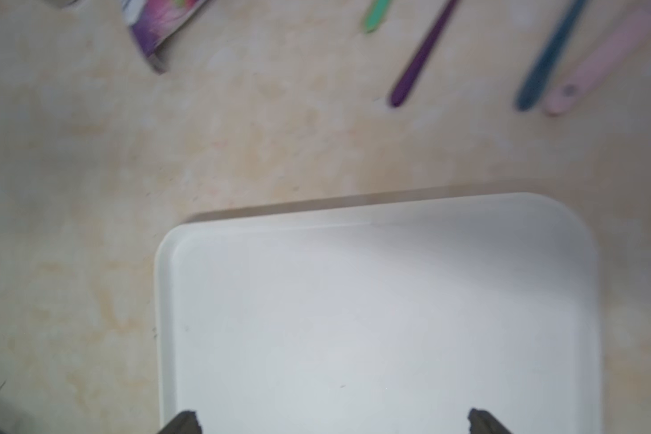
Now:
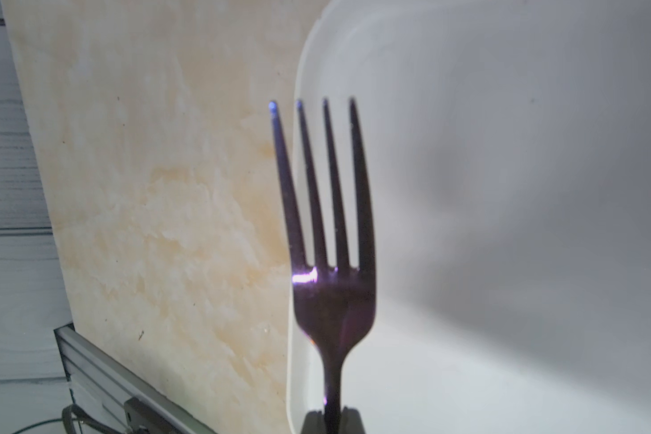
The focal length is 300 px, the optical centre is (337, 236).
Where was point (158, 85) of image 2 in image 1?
[52, 214]
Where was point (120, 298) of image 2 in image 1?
out of view
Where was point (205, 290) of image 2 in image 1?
[63, 345]
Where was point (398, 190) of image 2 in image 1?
[162, 294]
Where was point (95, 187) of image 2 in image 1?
out of view
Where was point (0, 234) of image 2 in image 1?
out of view
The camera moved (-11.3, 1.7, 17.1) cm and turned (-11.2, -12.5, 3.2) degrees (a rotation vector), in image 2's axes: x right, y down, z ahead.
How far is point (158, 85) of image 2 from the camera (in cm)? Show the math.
In image 1: (52, 214)
Lens distortion: small, but non-square pixels can throw off triangulation
Estimated depth ~ 19.1 cm
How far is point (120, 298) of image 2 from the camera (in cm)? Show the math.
In image 1: out of view, so can't triangulate
Estimated depth ~ 29.1 cm
